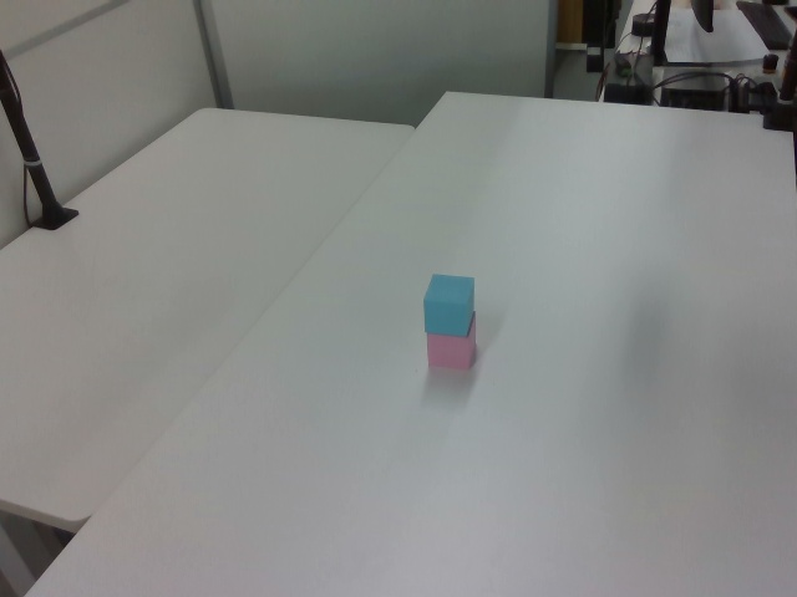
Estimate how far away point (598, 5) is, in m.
0.937
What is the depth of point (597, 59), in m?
0.989
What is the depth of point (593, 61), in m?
0.993
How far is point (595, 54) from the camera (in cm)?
98.6
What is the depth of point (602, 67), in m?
1.000
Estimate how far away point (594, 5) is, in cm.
93.9
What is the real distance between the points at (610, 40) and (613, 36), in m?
0.006
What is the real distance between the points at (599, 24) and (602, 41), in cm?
2.3
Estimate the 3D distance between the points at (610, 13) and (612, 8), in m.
0.006
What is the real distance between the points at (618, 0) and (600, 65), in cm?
9.2
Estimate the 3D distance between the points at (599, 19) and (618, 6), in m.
0.099
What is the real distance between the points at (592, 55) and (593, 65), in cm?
1.4
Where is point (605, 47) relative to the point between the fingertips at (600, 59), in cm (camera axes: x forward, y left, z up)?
3.2, -1.5, 2.6
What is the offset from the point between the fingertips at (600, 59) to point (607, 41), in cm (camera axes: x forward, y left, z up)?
2.6, -1.6, 3.3
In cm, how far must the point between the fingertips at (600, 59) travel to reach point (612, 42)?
4.5
